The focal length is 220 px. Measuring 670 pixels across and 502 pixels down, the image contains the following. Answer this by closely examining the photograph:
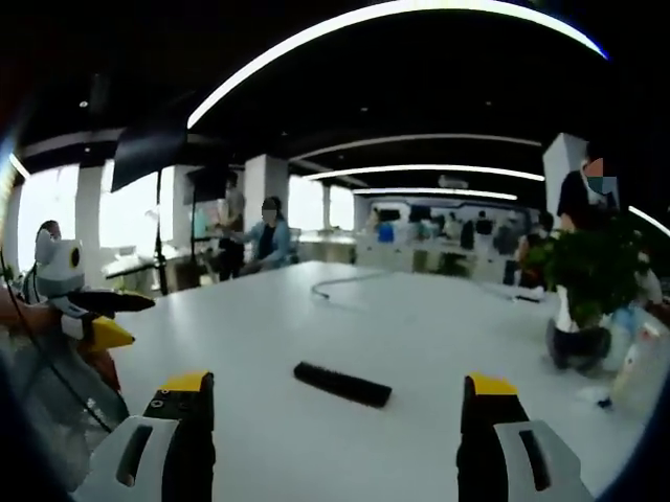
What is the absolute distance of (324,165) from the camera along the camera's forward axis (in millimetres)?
4733

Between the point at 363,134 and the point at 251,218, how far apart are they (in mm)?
2492

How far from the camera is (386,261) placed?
273.4 centimetres

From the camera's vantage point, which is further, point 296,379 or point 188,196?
point 188,196

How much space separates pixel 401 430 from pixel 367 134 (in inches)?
150.86

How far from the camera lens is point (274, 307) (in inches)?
23.82

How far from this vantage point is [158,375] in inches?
9.86

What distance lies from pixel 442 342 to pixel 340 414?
0.28 m

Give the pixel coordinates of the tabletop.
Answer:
(398, 324)

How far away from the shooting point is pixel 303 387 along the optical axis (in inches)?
11.45

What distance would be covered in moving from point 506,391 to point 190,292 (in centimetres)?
88.3

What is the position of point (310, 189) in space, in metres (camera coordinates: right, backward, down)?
(-0.609, -4.883, -1.884)

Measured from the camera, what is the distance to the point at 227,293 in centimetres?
70.9

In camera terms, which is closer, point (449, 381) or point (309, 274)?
point (449, 381)

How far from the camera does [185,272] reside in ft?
6.74

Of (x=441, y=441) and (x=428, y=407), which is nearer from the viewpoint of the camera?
(x=441, y=441)

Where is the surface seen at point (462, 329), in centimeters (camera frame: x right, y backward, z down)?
(30.1, -45.8, 14.2)

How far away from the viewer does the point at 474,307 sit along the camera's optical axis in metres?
0.59
